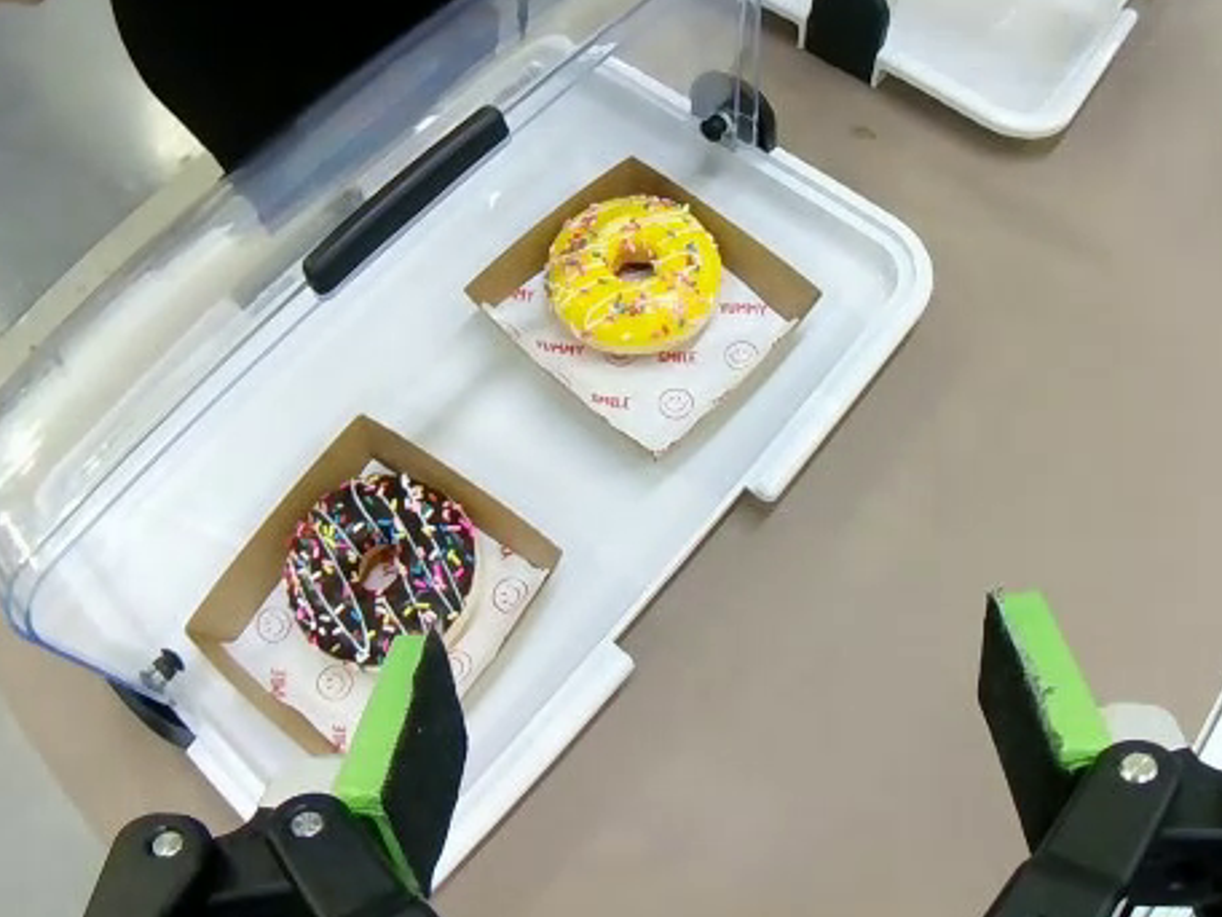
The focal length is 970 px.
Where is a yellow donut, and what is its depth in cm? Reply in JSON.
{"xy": [657, 309], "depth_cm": 49.1}
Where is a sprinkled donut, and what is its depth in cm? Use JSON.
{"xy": [381, 553], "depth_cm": 42.1}
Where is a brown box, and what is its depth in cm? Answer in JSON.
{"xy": [250, 577], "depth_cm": 43.1}
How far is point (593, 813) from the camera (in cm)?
40.5
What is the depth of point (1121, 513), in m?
0.48
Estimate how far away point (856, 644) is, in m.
0.45
